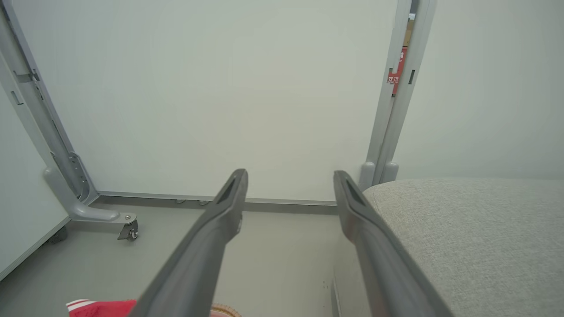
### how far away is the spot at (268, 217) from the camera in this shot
The camera is separated from the spot at (268, 217) by 0.81 meters.

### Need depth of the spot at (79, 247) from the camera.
Looking through the camera, the spot at (79, 247) is about 0.68 meters away.

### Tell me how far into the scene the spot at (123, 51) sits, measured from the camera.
The camera sees the spot at (123, 51) at a depth of 0.56 meters.

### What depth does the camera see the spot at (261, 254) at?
As far as I can tell, the spot at (261, 254) is 0.68 meters from the camera.

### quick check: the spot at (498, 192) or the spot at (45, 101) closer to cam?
Between the spot at (498, 192) and the spot at (45, 101), the one more in the foreground is the spot at (498, 192).

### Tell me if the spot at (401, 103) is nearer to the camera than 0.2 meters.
no

